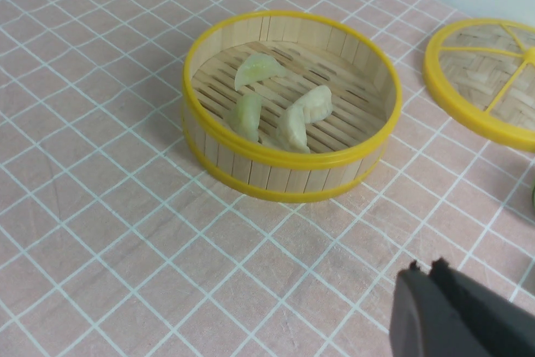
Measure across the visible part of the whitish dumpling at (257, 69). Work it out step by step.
True size ~ 2.9 cm
Endpoints: (253, 54), (261, 80)
Size in the image = sqrt((261 - 253)**2 + (80 - 54)**2) = 27 px
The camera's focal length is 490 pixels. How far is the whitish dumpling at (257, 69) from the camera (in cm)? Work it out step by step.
Distance = focal length * true size / size in the image = 490 * 2.9 / 27 = 52.6 cm
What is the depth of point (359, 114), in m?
0.52
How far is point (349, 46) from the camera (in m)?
0.55
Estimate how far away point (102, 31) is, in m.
0.62
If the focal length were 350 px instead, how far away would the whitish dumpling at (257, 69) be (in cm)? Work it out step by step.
Distance = focal length * true size / size in the image = 350 * 2.9 / 27 = 37.6 cm
